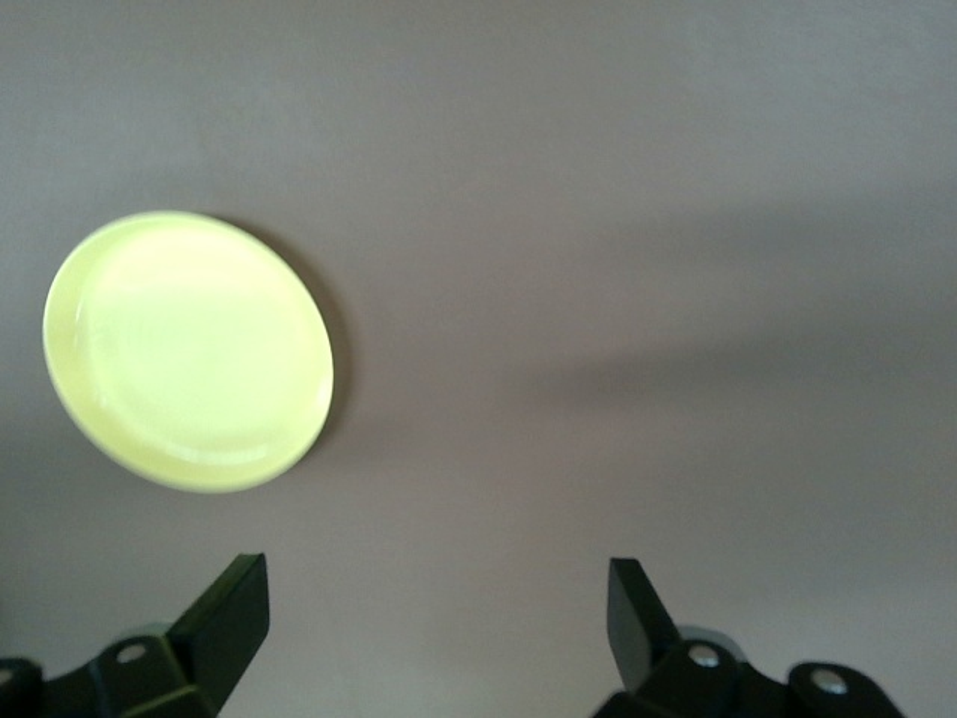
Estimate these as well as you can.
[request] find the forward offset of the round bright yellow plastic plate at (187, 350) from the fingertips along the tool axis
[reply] 22.3 cm
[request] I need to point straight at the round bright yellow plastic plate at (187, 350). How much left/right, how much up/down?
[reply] left 18.1 cm and up 4.1 cm
